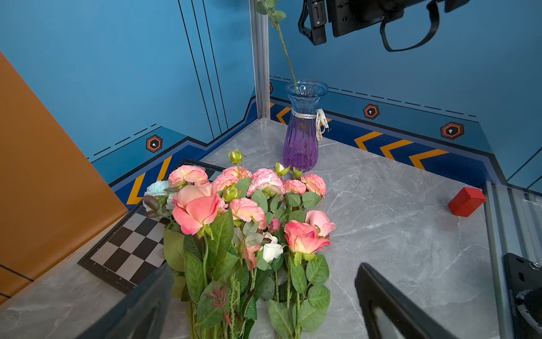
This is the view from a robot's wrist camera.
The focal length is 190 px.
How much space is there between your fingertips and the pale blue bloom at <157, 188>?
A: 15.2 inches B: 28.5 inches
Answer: A
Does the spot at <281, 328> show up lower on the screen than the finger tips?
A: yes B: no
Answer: A
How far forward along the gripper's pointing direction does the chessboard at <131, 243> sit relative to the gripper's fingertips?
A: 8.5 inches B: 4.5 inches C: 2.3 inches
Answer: A
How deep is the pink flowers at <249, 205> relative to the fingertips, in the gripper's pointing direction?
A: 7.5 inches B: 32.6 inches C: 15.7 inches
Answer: A
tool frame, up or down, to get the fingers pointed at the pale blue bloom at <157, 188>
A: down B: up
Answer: A
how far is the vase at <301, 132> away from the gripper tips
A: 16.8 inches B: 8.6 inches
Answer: A
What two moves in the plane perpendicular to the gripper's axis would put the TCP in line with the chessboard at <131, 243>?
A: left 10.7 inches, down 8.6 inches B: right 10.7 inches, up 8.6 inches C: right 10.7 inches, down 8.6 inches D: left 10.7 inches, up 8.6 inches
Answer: A
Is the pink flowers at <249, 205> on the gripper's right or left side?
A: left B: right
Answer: A
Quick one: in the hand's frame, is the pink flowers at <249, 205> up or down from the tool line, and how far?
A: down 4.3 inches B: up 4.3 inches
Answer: A
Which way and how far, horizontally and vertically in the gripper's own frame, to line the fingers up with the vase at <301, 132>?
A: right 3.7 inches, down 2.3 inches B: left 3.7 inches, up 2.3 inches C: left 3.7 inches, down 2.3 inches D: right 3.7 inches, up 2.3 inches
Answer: A
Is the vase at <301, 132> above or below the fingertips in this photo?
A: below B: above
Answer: B
